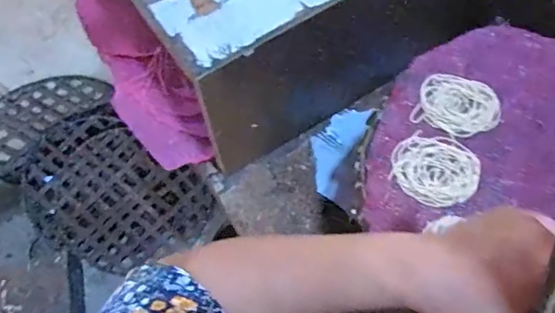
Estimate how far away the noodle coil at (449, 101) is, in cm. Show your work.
Opposite edges: (419, 93), (500, 120)
Real size: about 8.7 cm
Size in pixels = sqrt((500 - 419)^2 + (120 - 93)^2) = 85 px
Focal length: about 510 px
Distance from the camera = focal length * real size / size in pixels = 510 * 8.7 / 85 = 52.2 cm
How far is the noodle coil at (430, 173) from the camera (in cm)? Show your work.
Opposite edges: (390, 170), (480, 169)
Real size: about 8.5 cm
Size in pixels = sqrt((480 - 390)^2 + (170 - 169)^2) = 90 px
Distance from the camera = focal length * real size / size in pixels = 510 * 8.5 / 90 = 48.2 cm
